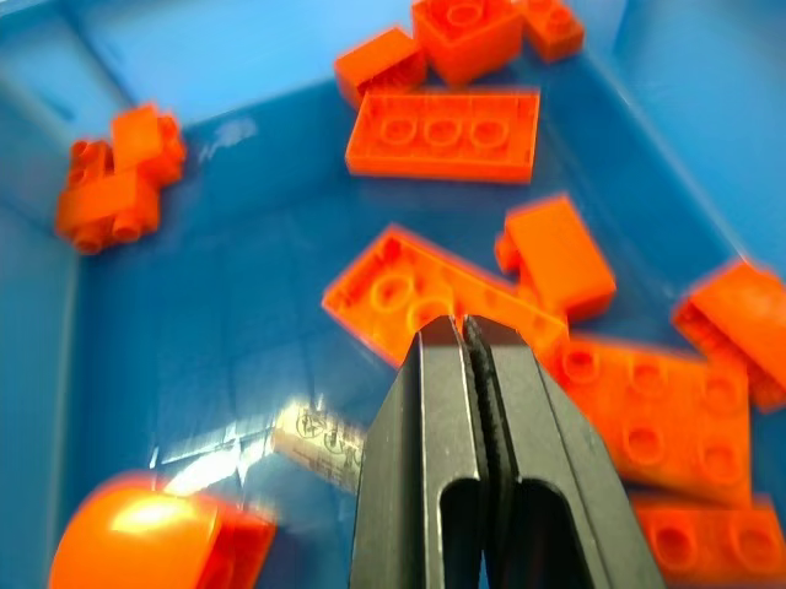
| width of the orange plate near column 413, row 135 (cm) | 3.1 |
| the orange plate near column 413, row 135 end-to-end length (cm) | 6.5 |
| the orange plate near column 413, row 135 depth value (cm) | 17.2 |
